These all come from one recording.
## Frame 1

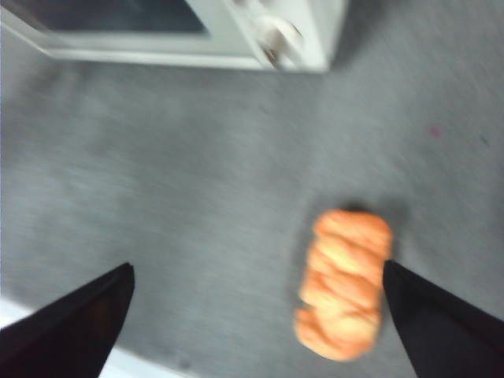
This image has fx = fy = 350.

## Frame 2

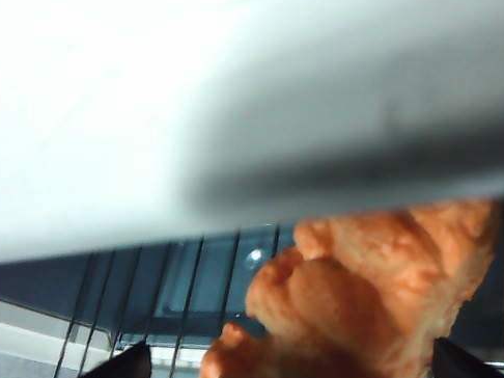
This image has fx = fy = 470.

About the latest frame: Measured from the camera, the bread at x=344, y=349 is 11 centimetres away.
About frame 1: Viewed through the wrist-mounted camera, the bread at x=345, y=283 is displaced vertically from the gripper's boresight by 8 centimetres down.
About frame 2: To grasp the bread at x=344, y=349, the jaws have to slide right.
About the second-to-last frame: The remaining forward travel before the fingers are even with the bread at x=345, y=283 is 10 centimetres.
